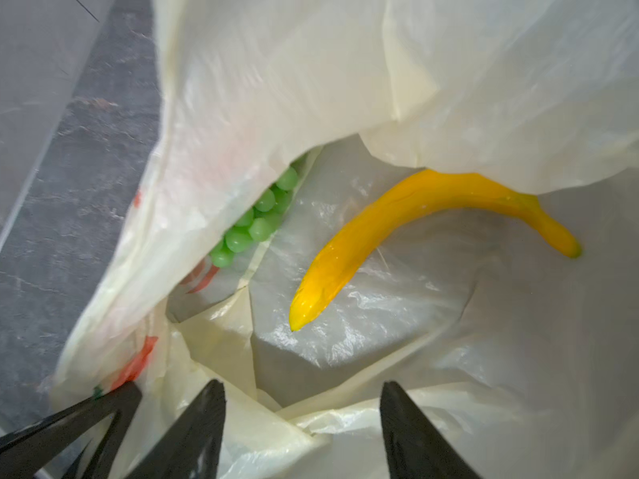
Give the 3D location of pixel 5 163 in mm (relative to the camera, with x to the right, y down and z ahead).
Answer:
(-405, -92, 322)

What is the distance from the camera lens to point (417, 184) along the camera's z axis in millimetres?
198

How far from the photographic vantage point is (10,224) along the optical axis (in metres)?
0.29

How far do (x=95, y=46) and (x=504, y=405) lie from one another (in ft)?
1.72

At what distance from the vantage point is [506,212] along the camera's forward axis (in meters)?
0.21

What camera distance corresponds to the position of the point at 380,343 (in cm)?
21.1

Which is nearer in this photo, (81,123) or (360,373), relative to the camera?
(360,373)

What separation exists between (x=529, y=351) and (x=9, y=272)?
503 mm

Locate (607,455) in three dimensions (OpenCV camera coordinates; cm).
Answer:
(18.5, 13.0, 18.5)

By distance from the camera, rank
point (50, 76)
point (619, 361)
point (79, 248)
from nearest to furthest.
point (619, 361) → point (79, 248) → point (50, 76)

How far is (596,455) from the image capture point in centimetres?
18.5

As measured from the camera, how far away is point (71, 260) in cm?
26.8

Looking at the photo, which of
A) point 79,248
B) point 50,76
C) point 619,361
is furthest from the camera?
point 50,76

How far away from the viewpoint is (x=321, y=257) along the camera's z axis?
0.679 ft

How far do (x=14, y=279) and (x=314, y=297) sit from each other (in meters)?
0.34

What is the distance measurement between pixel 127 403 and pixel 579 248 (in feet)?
1.06

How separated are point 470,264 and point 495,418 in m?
0.10

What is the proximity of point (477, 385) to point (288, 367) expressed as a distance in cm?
14.0

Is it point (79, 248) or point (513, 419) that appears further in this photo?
point (79, 248)

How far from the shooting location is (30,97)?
32.6 cm

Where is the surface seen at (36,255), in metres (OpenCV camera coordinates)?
(-0.312, 0.017, 0.277)

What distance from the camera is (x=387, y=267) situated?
0.715 ft

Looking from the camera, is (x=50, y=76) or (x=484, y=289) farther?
(x=50, y=76)
